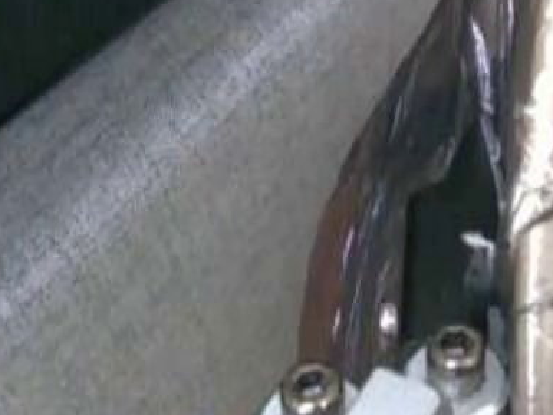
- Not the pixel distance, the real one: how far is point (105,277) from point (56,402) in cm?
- 4.0 centimeters
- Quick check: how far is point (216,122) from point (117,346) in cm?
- 7.2 centimeters
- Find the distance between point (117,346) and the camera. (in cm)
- 27.1 centimeters
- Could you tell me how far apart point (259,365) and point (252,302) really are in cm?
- 4.2 centimeters
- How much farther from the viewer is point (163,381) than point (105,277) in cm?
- 5.0 centimeters
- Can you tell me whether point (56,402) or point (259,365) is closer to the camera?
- Point (56,402)
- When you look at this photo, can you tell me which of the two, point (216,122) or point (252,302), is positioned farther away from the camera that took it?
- Point (252,302)
